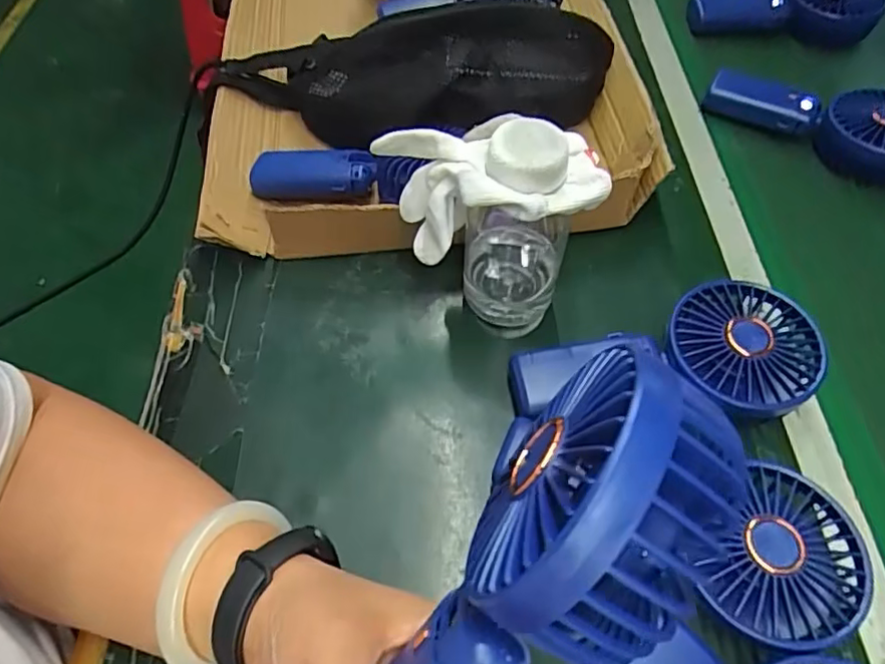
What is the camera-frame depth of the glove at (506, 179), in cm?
36.3
